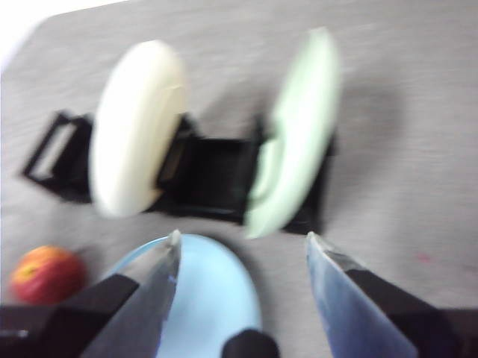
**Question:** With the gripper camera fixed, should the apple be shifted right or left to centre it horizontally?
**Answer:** right

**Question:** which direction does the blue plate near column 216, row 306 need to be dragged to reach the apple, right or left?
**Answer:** left

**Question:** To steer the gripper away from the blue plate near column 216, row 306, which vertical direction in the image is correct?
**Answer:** up

